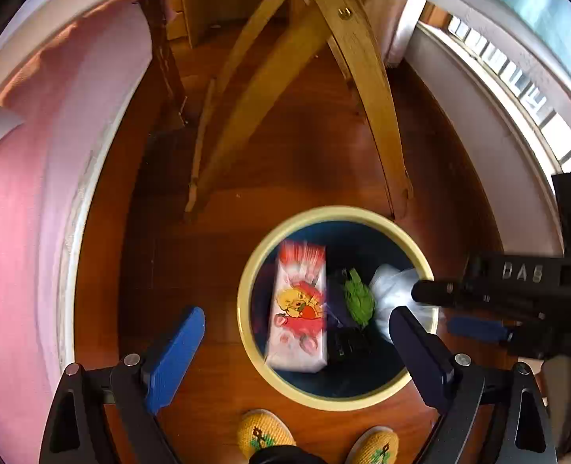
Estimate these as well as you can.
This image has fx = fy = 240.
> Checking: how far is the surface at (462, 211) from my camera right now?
about 59.5 cm
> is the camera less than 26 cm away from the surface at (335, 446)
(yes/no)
no
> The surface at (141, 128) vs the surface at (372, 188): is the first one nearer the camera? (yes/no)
yes
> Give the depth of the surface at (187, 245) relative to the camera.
about 52.0 cm
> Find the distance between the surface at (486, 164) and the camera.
about 52.2 cm
